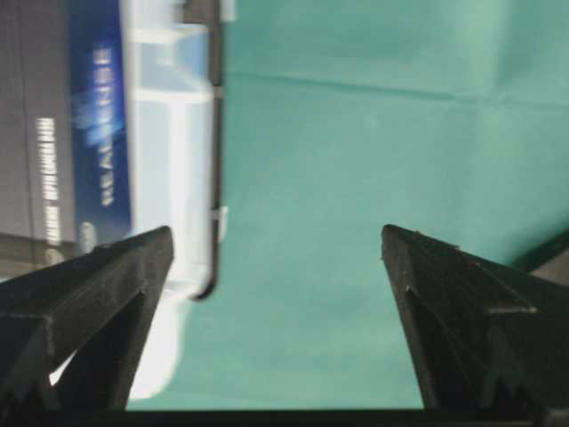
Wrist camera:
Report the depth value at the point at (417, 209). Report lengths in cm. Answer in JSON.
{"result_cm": 38.3}
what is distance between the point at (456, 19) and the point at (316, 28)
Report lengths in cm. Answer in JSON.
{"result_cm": 8.4}
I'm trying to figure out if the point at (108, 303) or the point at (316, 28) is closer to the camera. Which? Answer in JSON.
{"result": "point at (108, 303)"}
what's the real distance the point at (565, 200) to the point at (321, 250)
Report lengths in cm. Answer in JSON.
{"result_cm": 16.1}
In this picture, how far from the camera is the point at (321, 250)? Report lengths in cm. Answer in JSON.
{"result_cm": 39.8}
